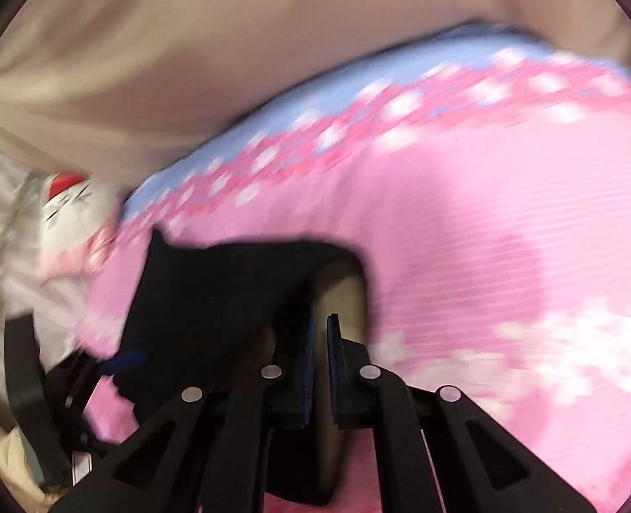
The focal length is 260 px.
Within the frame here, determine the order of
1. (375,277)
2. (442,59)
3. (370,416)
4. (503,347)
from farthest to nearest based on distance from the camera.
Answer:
(442,59) > (375,277) > (503,347) > (370,416)

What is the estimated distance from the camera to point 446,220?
16.8 centimetres

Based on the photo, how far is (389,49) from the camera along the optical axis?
0.273m

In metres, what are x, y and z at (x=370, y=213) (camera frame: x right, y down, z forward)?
(0.045, -0.035, 0.206)

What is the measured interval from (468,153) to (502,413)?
0.638ft

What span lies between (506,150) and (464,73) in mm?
131

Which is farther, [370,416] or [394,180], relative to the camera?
[394,180]

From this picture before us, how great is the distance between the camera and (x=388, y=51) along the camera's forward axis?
0.274 metres

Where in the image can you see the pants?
(221, 292)

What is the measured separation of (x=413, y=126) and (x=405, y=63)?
0.132 metres

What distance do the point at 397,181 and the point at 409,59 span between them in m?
0.210

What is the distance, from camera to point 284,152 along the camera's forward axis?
31.4 cm

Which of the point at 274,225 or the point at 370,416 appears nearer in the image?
the point at 370,416

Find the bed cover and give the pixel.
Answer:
(470, 233)

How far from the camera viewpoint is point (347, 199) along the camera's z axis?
22.5 cm

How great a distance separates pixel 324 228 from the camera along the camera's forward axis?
8.85 inches

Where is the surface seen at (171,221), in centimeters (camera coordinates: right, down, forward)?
(-27.1, -6.4, 43.0)

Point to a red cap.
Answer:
(64, 184)

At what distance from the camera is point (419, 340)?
0.147m

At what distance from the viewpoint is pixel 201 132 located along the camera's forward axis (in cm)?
45.6
